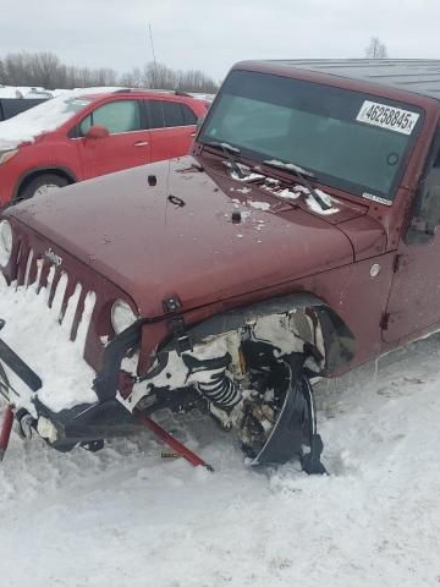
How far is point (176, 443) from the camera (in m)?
3.039
